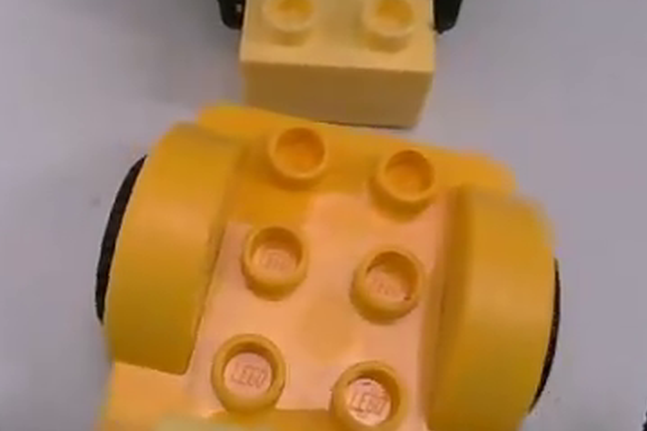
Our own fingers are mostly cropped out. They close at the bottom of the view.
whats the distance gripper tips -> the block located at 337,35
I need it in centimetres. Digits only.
5.9

